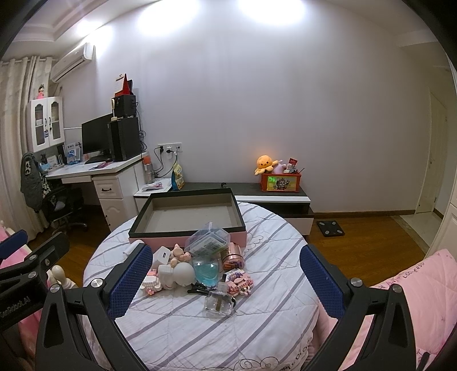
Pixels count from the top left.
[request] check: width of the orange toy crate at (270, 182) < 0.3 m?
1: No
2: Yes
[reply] 2
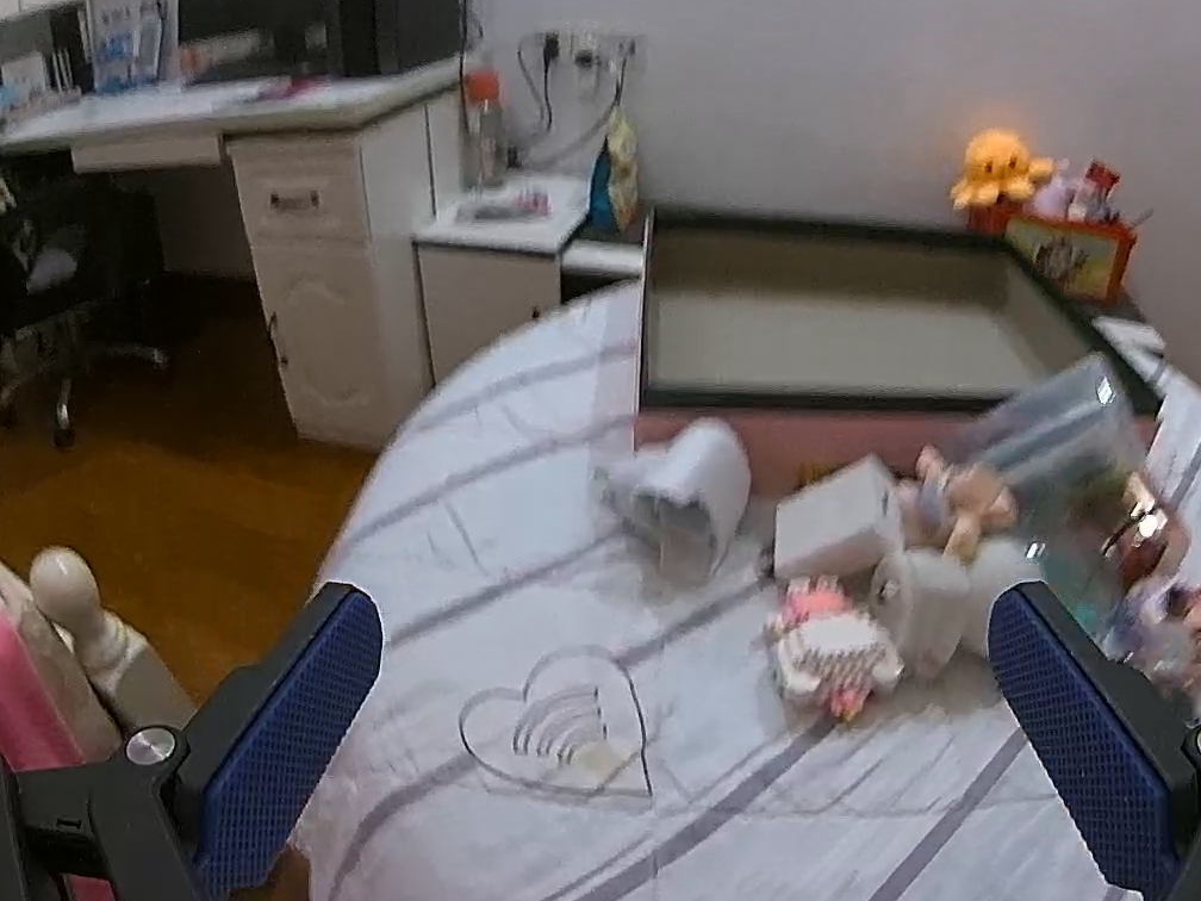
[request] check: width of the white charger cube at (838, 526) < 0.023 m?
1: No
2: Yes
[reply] 1
